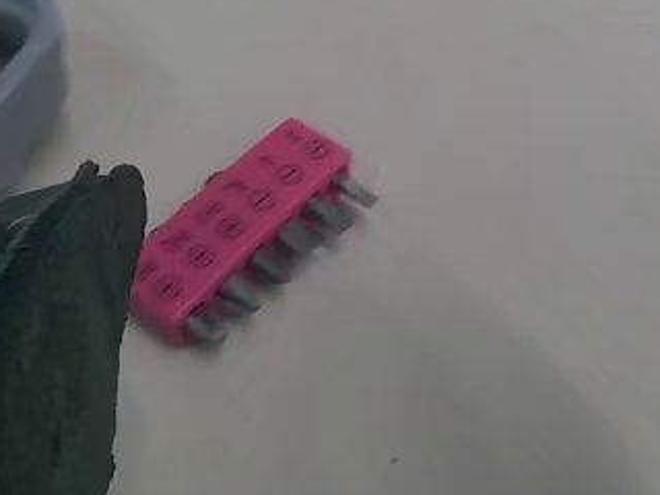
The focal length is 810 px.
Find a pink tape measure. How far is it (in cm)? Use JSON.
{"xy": [275, 205], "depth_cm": 14.6}
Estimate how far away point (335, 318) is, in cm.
14.3
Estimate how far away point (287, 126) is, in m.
0.160
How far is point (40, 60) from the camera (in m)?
0.147
